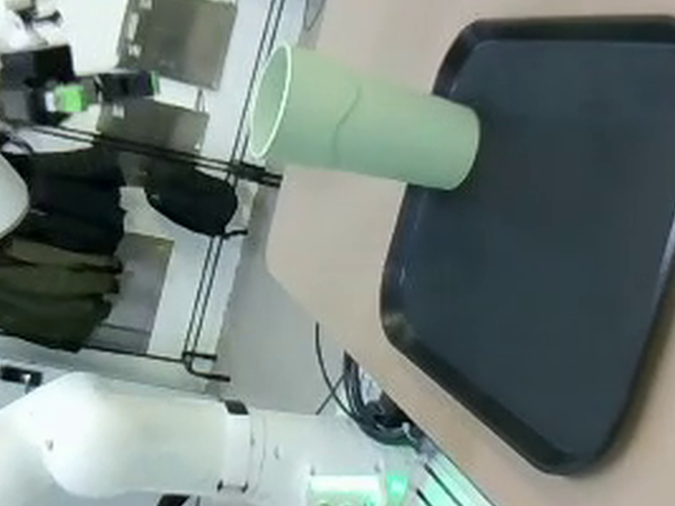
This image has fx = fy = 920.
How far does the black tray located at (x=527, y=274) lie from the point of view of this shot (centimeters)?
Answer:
The distance from the camera to the black tray located at (x=527, y=274) is 57.8 cm.
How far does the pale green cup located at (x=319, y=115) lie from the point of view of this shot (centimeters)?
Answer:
The distance from the camera to the pale green cup located at (x=319, y=115) is 62.1 cm.
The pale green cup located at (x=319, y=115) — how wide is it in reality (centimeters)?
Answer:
The span of the pale green cup located at (x=319, y=115) from edge to edge is 6.9 cm.
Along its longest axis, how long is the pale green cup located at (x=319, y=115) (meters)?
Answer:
Measured along its longest side, the pale green cup located at (x=319, y=115) is about 0.169 m.
